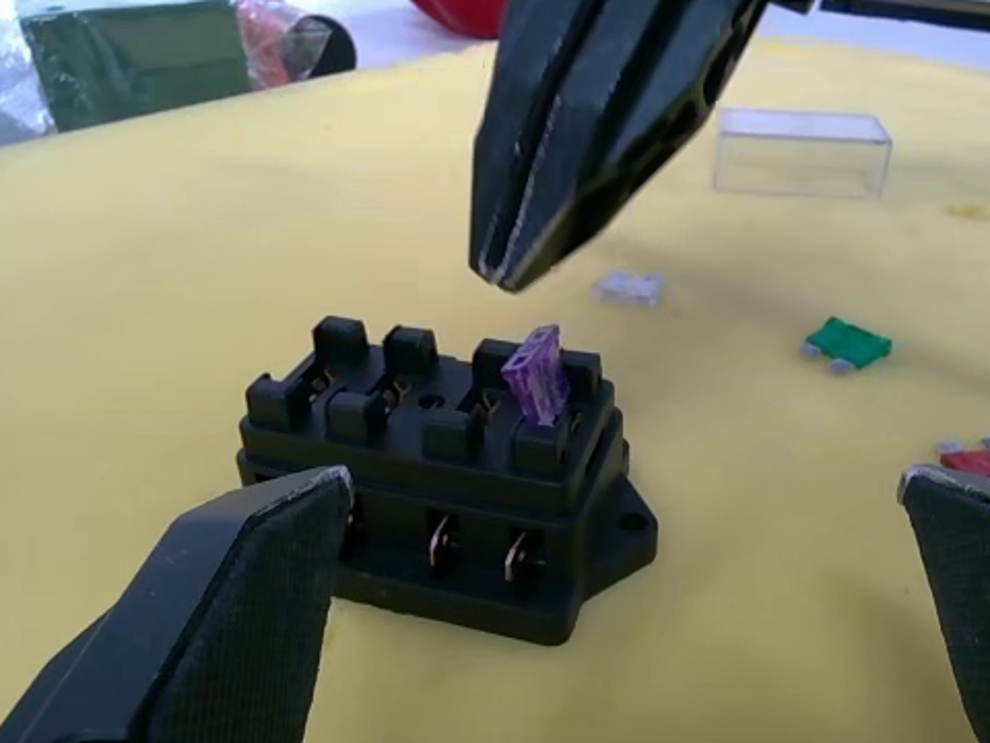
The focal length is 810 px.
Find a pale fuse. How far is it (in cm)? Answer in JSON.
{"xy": [630, 287], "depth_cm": 24.1}
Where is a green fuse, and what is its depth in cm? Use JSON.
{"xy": [850, 343], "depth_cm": 21.1}
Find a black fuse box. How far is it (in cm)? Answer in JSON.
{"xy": [436, 481], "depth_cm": 13.7}
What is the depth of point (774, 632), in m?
0.14
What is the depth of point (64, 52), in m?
0.44
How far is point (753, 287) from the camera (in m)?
0.25
